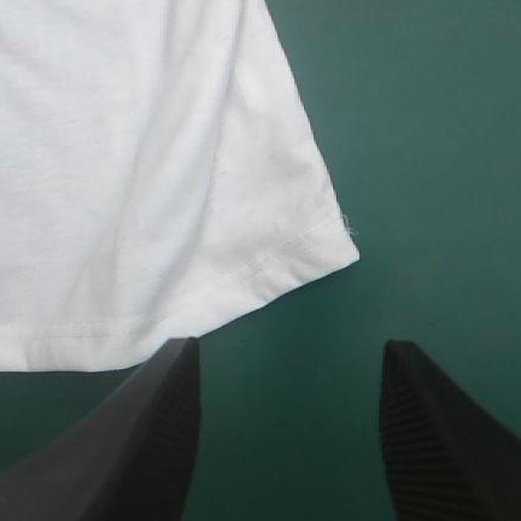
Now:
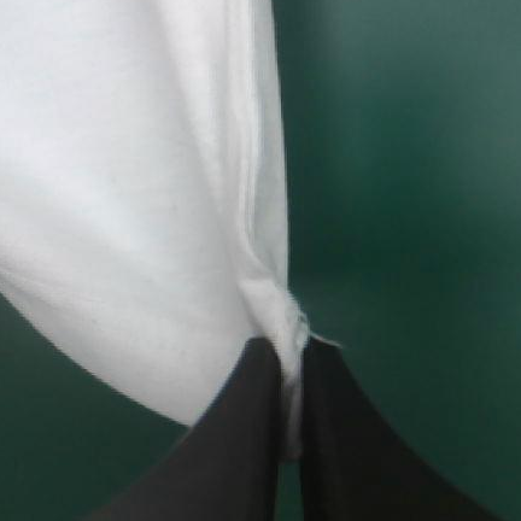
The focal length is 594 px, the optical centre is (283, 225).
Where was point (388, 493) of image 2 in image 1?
on the gripper
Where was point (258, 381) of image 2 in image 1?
on the gripper
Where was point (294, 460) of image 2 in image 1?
on the gripper
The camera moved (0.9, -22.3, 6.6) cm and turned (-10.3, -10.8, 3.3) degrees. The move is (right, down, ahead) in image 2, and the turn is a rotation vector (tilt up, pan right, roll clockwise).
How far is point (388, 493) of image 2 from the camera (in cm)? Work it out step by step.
Match in image 1: it moves with the camera, so can't triangulate
Depth ≈ 6.9 cm
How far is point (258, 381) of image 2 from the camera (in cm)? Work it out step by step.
Match in image 1: it moves with the camera, so can't triangulate
Depth ≈ 9.8 cm
